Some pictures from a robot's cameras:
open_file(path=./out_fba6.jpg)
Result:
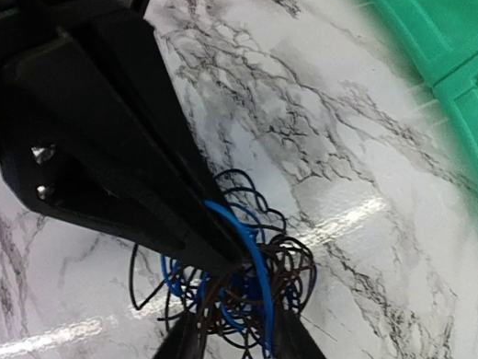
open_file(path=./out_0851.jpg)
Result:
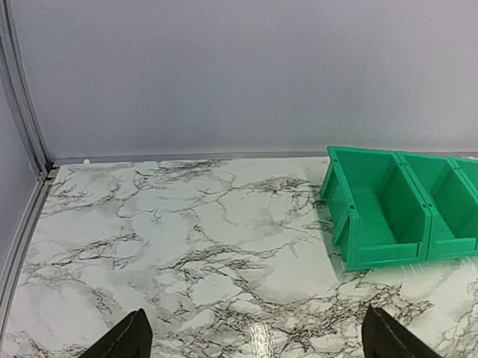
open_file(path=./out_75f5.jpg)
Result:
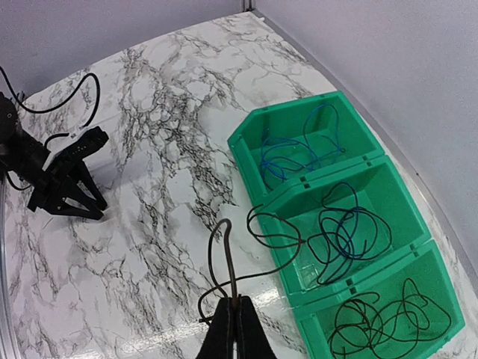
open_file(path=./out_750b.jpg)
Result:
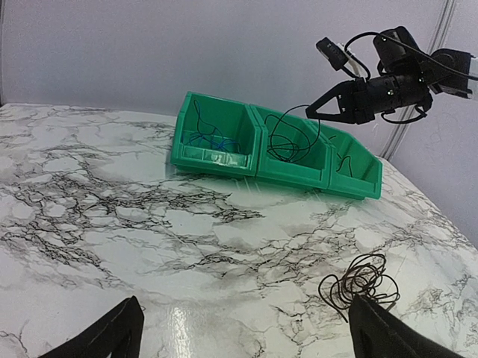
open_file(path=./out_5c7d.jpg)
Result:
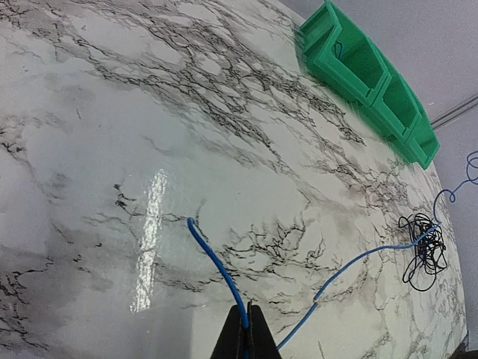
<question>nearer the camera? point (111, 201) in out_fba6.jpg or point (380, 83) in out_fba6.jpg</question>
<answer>Point (111, 201) in out_fba6.jpg.</answer>
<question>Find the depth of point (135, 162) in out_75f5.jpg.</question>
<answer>400 millimetres.</answer>
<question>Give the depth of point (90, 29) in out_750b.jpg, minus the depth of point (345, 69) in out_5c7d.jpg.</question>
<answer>87 millimetres.</answer>
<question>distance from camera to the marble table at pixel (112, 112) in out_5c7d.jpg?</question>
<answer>146 millimetres.</answer>
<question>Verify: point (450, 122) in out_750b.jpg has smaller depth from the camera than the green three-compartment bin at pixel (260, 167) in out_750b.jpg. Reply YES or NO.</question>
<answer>NO.</answer>
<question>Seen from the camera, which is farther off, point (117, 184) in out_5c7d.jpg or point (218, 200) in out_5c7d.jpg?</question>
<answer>Point (218, 200) in out_5c7d.jpg.</answer>
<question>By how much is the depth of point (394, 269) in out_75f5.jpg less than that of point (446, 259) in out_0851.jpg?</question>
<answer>151 millimetres.</answer>
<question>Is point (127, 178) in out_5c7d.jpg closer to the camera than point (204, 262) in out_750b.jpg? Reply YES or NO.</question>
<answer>YES.</answer>
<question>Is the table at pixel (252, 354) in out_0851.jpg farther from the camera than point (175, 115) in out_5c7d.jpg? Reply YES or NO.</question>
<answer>YES.</answer>
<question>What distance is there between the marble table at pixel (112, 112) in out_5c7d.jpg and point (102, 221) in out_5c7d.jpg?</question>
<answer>72 millimetres.</answer>
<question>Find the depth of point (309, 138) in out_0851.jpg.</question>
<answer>551 millimetres.</answer>
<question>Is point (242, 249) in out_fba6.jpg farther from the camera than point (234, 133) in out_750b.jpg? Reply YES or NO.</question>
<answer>NO.</answer>
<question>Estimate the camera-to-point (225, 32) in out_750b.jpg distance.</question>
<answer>484 millimetres.</answer>
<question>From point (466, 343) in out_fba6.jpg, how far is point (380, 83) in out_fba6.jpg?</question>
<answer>195 millimetres.</answer>
